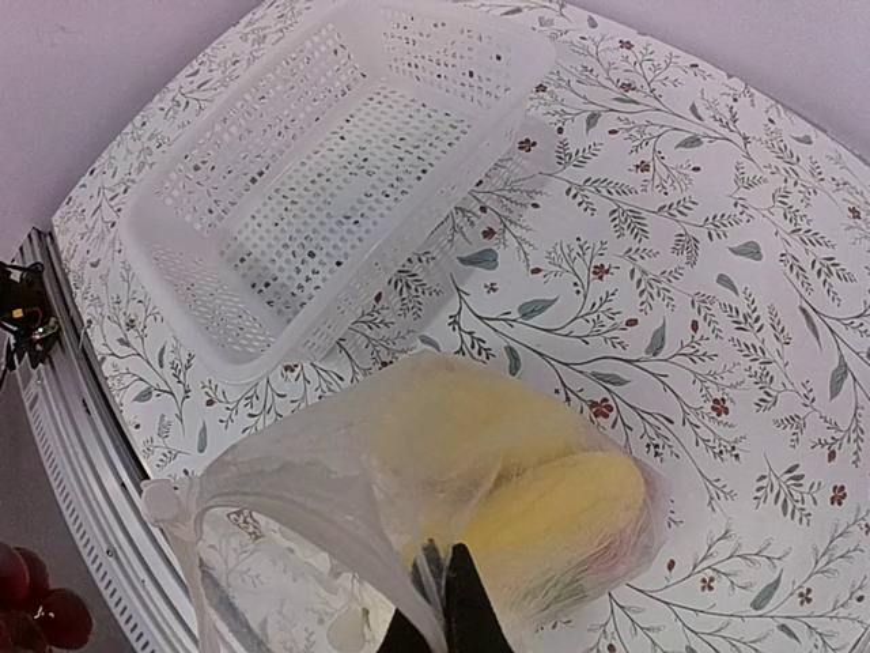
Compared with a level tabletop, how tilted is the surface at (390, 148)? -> approx. 0°
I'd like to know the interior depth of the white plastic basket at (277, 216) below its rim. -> approx. 10.1 cm
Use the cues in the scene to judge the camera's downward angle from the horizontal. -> approx. 66°
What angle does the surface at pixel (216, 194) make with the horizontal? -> approx. 89°
